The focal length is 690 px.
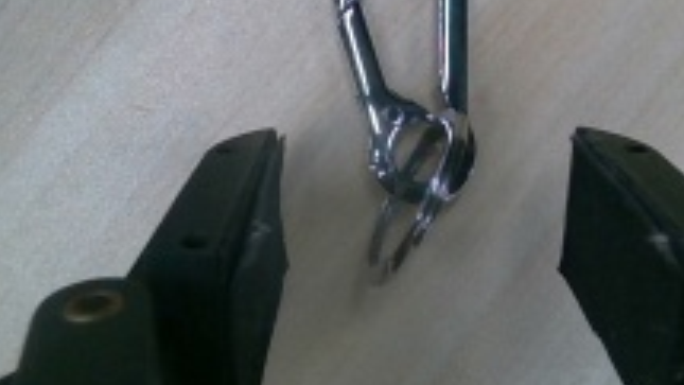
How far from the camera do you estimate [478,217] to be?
0.125 meters

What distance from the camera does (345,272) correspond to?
125 millimetres

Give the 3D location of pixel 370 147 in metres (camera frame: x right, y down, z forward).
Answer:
(0.005, -0.008, 0.122)

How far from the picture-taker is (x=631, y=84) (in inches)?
4.92

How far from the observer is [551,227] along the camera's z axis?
0.126 meters

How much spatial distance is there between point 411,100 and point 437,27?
14 millimetres

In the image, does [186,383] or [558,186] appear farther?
[558,186]

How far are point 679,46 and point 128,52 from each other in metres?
0.100

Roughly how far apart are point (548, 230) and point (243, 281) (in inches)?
2.78

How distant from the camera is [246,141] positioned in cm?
9.4

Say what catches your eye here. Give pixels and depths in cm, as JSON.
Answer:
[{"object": "silver carabiner", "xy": [408, 36], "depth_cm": 12.2}]

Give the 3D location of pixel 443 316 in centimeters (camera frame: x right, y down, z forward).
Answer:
(1.8, 2.2, 12.7)

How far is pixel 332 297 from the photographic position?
125 mm

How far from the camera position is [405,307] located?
0.126 metres

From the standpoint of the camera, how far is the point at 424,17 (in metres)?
0.122

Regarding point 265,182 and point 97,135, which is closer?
point 265,182

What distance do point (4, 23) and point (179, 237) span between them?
0.219 ft
